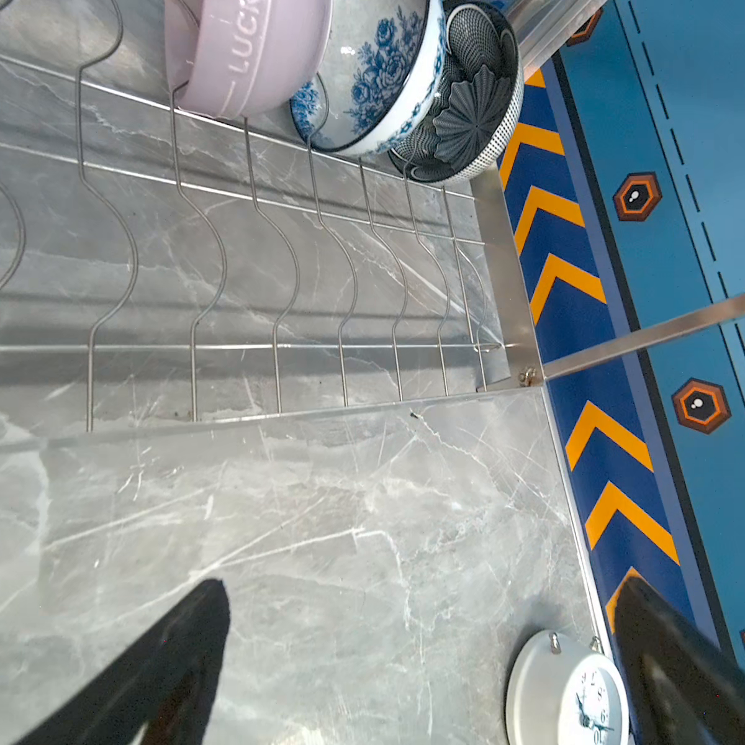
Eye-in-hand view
the yellow-chevron strip near (595, 420) depth along approach from the gripper tips	12.9 inches.
left or right from the jaws to the blue floral bowl near (367, 97)	Left.
the yellow-chevron strip near (595, 420) left-right relation to gripper	Right.
offset from gripper axis to the pale lilac bowl near (243, 50)	3.3 inches to the left, 4.8 inches up.
gripper advance to level with the blue floral bowl near (367, 97)	11.3 inches.
fingers to the pale lilac bowl near (243, 50) forward along the approach axis	6.5 inches.
